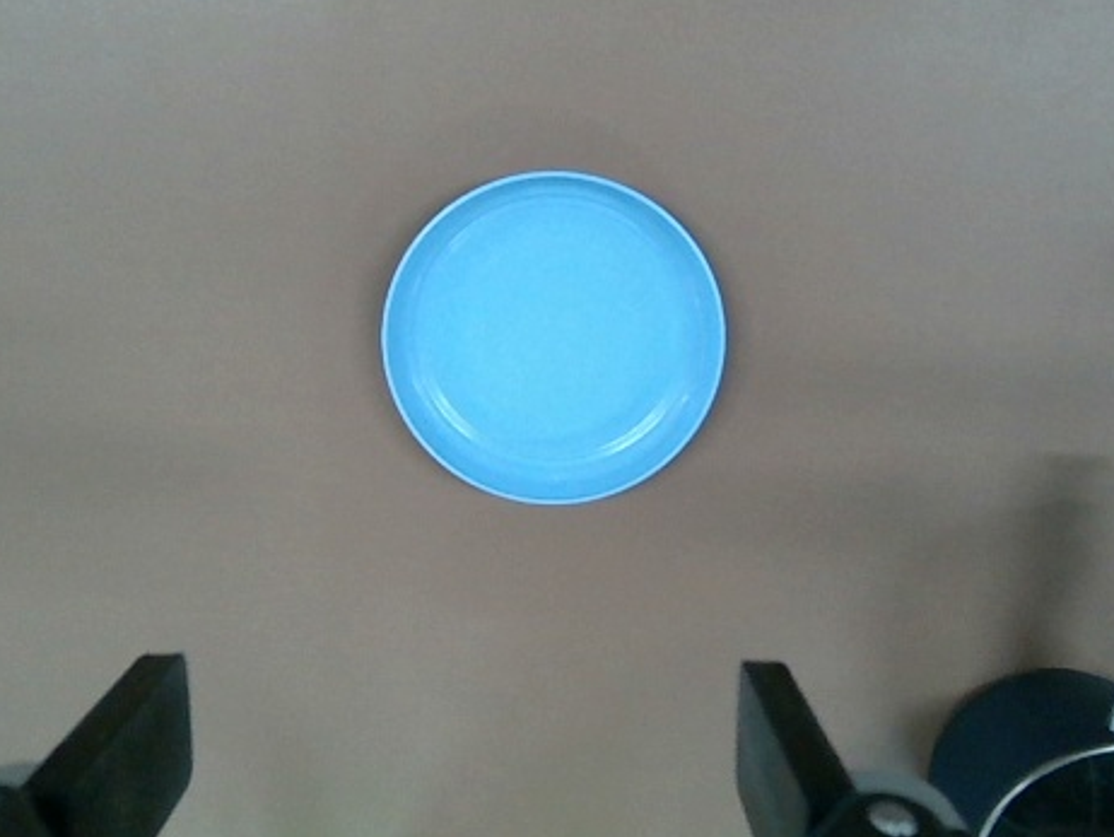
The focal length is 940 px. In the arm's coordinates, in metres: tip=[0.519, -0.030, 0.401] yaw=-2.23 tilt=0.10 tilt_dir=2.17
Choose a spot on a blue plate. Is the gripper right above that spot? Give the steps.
Blue plate: at (553, 314)
Spot straight below the gripper: (529, 301)
Error right in the picture ≈ 0.014 m
Error up in the picture ≈ -0.008 m
Picture right, in the arm's axes = (cos(yaw), sin(yaw)) = (cos(-2.23), sin(-2.23)) = (-0.612, -0.790)
Picture up, in the arm's axes = (-sin(yaw), cos(yaw)) = (0.790, -0.612)
Move = error right × picture right + error up × picture up = 0.014 × (-0.612, -0.790) + (-0.008) × (0.790, -0.612) = (-0.015, -0.006) m
Goal = tip + move = (0.519, -0.030) + (-0.015, -0.006) = (0.504, -0.036) m
Length of the move = √((-0.015)² + (-0.006)²) = 0.016 m
Lined up (within 0.02 m)? 0.016 < 0.02, so yes
